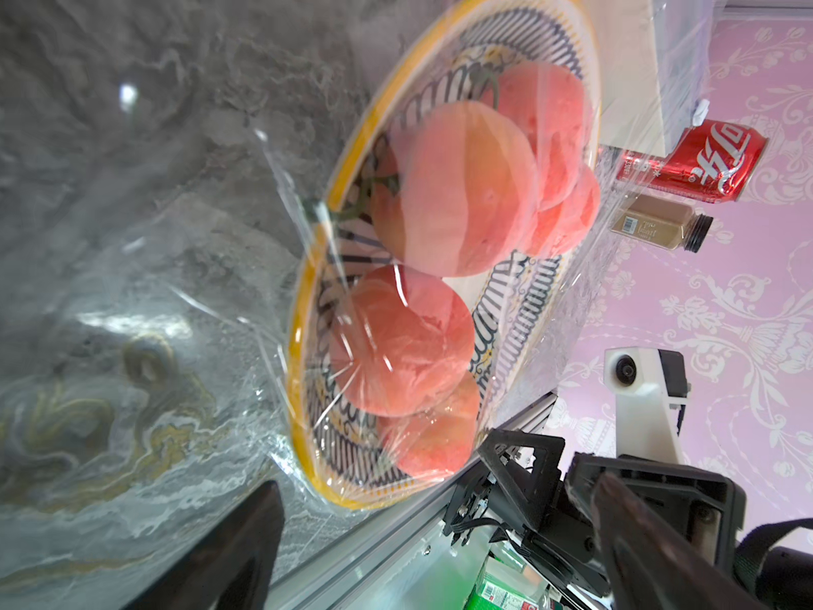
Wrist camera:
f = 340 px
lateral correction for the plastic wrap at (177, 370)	Left
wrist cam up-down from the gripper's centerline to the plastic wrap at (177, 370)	2.8 centimeters up
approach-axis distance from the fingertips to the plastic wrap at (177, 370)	1.5 centimeters
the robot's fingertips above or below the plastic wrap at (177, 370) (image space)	Below
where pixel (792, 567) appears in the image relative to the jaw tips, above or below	Below
